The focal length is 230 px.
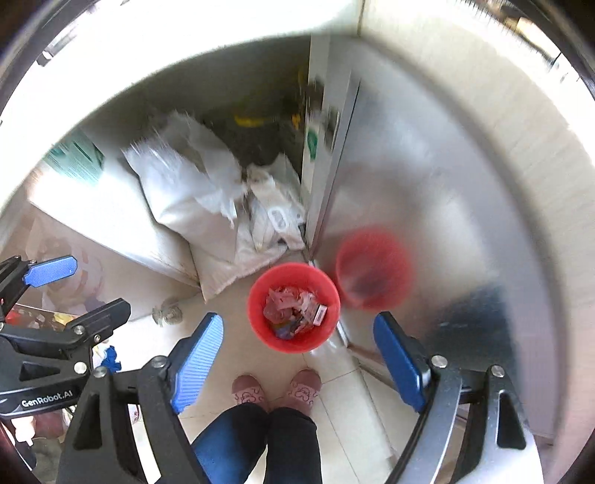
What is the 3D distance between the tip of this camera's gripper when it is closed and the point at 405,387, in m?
0.074

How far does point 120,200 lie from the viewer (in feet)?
0.997

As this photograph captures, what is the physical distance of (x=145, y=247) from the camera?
367 millimetres

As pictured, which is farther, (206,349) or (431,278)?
(431,278)

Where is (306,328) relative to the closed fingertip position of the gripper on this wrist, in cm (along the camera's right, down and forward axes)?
(1.9, 18.9, 52.2)

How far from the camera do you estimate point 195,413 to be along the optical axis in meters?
0.625

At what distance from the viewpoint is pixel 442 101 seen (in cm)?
7.8

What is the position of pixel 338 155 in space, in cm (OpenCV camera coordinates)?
(4.5, -11.2, 24.1)

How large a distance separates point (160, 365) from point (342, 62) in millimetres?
229

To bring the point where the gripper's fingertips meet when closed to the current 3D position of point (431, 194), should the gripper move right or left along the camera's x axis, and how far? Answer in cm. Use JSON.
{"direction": "right", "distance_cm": 8.6}

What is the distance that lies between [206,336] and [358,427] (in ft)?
2.757

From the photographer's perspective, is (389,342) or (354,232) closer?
(389,342)

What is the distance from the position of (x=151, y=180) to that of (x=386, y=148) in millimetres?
370

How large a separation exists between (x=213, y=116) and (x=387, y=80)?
35.2 cm

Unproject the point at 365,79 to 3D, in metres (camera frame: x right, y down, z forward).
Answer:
(0.049, -0.128, 0.126)

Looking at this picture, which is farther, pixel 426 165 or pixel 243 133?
pixel 243 133

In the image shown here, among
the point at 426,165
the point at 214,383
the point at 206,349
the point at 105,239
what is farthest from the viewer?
the point at 214,383

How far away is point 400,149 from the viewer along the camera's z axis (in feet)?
0.454

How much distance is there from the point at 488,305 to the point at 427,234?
2.75 inches

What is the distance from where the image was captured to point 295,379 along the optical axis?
2.183 feet

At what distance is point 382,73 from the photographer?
0.349ft

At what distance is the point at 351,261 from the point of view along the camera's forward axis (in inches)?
14.93

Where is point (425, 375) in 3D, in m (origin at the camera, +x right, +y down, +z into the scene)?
(0.044, 0.042, 0.062)

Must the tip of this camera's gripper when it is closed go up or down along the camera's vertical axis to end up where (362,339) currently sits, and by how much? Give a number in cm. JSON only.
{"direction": "down", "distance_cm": 17.1}

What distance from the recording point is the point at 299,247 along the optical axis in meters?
0.650

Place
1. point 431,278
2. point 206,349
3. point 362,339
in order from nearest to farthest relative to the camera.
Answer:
point 206,349, point 431,278, point 362,339

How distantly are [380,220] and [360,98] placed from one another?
122 mm
